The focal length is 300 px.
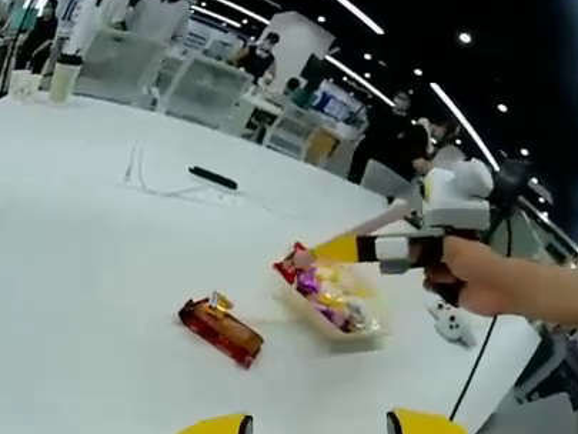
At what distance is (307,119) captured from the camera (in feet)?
10.538

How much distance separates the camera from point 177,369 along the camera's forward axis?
247 millimetres

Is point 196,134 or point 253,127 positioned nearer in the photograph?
point 196,134

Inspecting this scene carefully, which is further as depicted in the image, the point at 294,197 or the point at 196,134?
the point at 196,134

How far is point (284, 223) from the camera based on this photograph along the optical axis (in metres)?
0.659

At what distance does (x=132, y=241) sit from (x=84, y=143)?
0.355 metres

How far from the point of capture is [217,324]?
291 millimetres

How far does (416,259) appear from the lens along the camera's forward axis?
0.892 ft

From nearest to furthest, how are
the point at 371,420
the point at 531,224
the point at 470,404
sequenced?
the point at 371,420
the point at 470,404
the point at 531,224

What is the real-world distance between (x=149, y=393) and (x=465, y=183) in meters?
0.358

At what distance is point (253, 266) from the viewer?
0.462m

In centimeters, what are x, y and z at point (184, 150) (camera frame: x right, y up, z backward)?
(-27.6, 18.4, -76.4)

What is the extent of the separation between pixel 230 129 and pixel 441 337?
267.7 centimetres

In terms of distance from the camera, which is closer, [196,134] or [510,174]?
[196,134]

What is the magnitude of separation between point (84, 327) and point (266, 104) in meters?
3.069

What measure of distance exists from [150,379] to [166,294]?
0.376 ft

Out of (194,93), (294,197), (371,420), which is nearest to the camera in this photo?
(371,420)

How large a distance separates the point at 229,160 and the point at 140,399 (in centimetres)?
72.8

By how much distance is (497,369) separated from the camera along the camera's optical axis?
22.19 inches

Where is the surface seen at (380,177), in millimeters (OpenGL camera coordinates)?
(526, 241, -1711)

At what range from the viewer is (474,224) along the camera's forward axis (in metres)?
0.259

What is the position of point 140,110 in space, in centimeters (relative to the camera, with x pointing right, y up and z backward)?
(-51.8, 39.1, -92.8)

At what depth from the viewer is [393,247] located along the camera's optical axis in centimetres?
27.3
